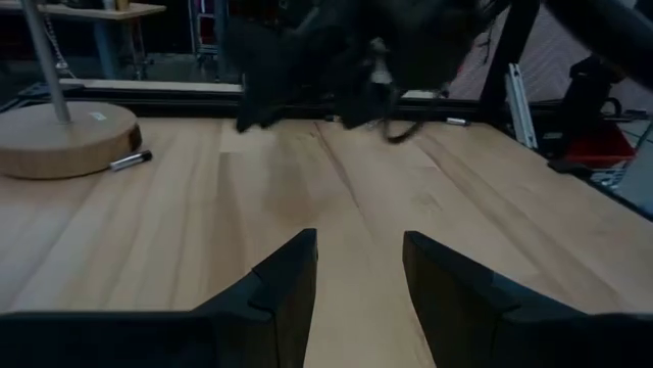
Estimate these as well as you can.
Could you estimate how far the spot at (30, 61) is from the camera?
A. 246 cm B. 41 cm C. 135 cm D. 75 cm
A
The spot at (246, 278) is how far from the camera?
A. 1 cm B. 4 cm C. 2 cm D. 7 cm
D
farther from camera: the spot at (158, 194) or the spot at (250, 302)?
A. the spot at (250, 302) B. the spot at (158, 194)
B
